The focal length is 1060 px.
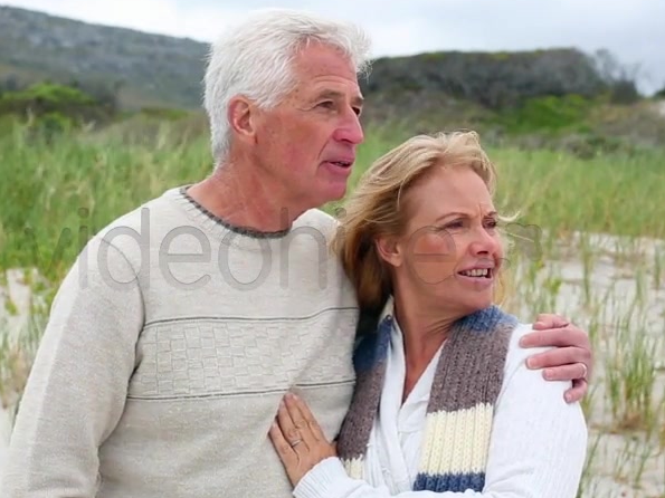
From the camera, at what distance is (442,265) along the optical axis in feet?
7.91

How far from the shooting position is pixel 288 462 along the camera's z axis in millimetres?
2336

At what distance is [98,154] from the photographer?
22.9 ft

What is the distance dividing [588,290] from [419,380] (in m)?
3.18

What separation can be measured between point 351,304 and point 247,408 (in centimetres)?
45

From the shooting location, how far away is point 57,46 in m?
19.9

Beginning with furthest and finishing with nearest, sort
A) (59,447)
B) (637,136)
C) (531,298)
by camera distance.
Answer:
1. (637,136)
2. (531,298)
3. (59,447)

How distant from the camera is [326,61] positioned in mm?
2416

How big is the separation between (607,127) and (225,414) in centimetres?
1576

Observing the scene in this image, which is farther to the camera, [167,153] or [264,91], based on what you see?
[167,153]

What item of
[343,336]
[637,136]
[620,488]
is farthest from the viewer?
[637,136]

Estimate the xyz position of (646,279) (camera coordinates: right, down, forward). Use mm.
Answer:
(1667, 163, 5708)

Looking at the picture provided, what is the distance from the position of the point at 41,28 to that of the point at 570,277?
54.8 ft

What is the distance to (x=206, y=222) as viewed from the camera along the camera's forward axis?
2.45 m

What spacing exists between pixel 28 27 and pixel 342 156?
62.0 ft

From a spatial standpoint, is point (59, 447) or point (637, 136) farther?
point (637, 136)

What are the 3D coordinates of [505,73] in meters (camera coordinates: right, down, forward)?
(3.32, -3.38, 20.50)

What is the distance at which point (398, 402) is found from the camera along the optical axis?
7.86ft

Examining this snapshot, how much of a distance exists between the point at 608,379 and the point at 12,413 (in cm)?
255

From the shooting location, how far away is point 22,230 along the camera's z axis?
5490 mm

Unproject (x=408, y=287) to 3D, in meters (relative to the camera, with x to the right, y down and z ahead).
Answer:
(0.18, 0.09, 2.52)

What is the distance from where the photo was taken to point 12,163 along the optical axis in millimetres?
6636
